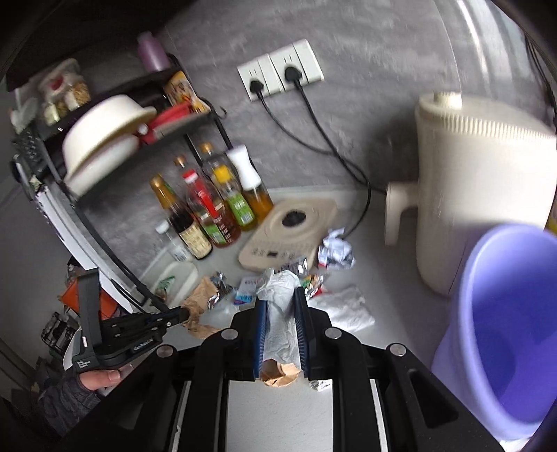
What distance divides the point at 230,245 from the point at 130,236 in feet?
0.92

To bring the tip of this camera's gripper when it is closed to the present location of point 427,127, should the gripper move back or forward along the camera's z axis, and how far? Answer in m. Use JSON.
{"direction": "forward", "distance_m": 0.027}

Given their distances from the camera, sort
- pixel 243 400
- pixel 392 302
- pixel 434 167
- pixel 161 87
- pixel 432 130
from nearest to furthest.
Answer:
pixel 432 130 → pixel 434 167 → pixel 243 400 → pixel 392 302 → pixel 161 87

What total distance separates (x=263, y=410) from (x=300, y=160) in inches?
19.64

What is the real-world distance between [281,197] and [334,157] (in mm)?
194

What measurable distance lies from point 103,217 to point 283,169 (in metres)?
0.48

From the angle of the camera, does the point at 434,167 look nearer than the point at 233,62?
Yes

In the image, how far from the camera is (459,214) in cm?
16.3

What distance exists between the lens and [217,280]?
40.0cm

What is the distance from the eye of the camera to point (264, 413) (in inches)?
8.70

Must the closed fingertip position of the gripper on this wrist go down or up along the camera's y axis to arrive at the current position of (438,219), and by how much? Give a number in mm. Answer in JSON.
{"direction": "up", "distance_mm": 58}

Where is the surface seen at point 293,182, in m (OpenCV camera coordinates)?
(0.038, -0.144, 0.540)

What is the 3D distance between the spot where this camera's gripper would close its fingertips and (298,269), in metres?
0.24

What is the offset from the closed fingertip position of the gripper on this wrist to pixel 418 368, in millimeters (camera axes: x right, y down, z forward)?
(43, 5, -81)

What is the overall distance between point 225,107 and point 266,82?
0.14m

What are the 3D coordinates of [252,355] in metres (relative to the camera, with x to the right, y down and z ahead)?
(-0.009, 0.041, 0.066)

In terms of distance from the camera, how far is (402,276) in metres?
0.31

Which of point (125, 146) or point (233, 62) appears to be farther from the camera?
point (233, 62)

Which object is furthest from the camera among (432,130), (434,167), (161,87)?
(161,87)

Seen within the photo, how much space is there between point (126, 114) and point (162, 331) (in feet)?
1.10

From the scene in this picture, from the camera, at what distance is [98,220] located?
0.39m

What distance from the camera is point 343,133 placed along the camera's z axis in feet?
1.26

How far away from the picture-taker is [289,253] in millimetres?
411

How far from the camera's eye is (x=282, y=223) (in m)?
0.50

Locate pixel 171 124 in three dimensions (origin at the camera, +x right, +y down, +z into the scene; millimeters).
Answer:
(-223, -234, 357)

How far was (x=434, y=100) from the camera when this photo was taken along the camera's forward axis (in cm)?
16.0

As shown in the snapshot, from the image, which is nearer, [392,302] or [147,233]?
[392,302]
